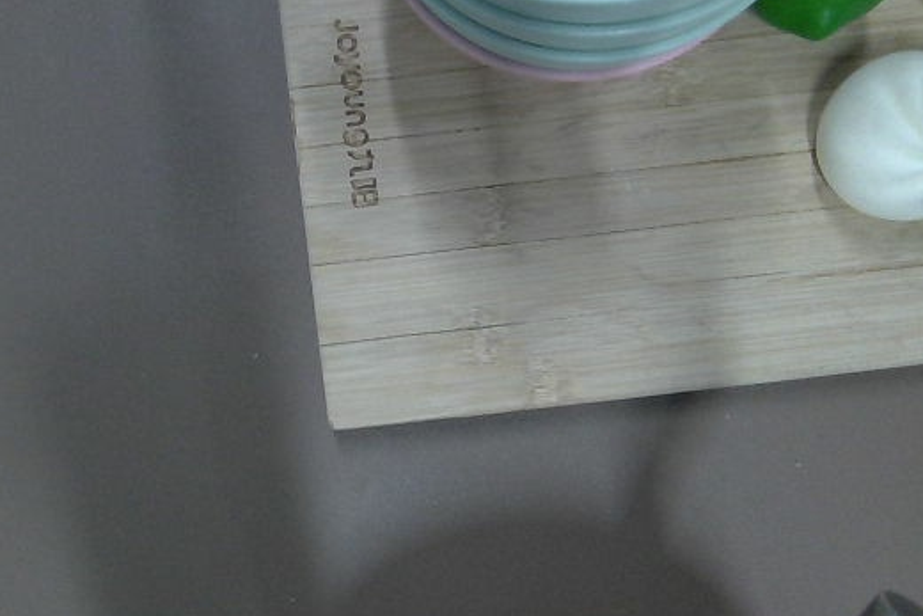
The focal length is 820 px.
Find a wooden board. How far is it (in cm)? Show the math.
Pixel: (629, 236)
Endpoints: (299, 149), (828, 93)
Span in pixels = sqrt((828 - 299)^2 + (149 - 93)^2) = 532 px
Real span: about 20.1 cm
Depth = focal length * real span / span in pixels = 820 * 20.1 / 532 = 31.0 cm
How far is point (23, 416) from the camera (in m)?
0.332
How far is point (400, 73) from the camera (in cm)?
31.0
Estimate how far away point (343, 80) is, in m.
0.310
